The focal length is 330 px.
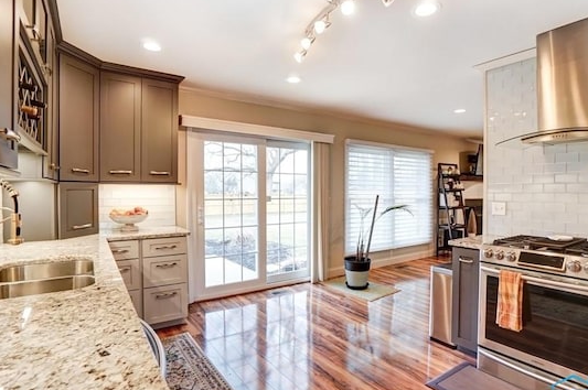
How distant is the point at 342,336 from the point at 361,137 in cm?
324

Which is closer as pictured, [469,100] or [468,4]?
[468,4]

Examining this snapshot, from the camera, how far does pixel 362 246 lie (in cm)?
467

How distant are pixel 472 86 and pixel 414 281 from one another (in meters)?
2.71

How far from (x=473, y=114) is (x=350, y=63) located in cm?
277

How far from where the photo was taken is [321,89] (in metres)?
3.75

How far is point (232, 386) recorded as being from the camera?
2.25 metres

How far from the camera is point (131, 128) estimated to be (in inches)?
129

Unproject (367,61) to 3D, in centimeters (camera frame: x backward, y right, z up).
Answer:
(-289, 66, 118)

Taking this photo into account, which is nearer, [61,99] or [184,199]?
[61,99]

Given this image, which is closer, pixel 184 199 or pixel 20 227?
pixel 20 227

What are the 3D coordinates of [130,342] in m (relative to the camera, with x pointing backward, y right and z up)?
(-0.88, -0.41, -0.38)

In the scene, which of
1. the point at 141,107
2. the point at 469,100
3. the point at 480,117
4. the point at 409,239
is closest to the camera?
the point at 141,107

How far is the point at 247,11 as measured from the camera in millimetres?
2149

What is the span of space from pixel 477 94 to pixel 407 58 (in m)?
1.49

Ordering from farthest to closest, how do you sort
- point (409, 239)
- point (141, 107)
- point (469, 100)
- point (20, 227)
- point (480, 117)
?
point (409, 239)
point (480, 117)
point (469, 100)
point (141, 107)
point (20, 227)

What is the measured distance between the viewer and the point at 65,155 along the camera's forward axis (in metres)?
2.80

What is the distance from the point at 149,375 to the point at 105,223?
3194 millimetres

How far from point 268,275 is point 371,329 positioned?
1.75m

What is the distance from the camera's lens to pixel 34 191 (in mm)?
2745

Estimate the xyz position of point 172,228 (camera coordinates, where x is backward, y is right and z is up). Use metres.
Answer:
(-3.50, -1.23, -0.35)

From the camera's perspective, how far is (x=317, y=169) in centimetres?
463

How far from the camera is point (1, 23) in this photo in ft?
3.39
